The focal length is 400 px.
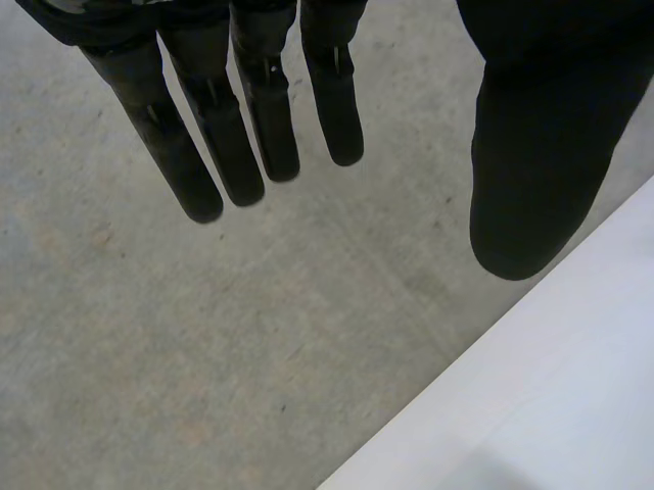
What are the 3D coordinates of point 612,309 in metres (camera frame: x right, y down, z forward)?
(0.286, 0.062, 0.399)

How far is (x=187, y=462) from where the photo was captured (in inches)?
18.85

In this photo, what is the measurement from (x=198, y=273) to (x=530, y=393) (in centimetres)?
39.3

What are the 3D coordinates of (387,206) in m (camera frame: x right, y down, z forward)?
(0.081, -0.057, 0.545)

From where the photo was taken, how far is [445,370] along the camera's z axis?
0.53 m

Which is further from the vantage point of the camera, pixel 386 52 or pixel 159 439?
pixel 386 52

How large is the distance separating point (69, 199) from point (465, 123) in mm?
539

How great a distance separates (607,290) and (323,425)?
0.36 metres

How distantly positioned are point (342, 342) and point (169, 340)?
8.52 inches

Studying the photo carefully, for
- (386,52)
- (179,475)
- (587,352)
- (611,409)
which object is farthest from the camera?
(386,52)

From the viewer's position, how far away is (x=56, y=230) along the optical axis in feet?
1.62

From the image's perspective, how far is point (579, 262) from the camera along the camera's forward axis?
0.52m

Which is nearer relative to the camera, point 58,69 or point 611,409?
point 611,409

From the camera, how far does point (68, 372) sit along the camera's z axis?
475 mm

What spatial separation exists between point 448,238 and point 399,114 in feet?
0.61

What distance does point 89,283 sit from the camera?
1.608ft

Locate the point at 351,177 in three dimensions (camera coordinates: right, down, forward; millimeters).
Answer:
(31, -97, 545)

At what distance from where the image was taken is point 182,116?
526 millimetres

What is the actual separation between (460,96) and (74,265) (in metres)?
0.57

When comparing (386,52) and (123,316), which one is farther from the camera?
(386,52)

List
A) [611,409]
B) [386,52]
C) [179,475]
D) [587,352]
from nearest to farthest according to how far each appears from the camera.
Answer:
1. [611,409]
2. [587,352]
3. [179,475]
4. [386,52]

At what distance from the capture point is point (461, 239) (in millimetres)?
551

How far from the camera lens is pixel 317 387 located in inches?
19.93
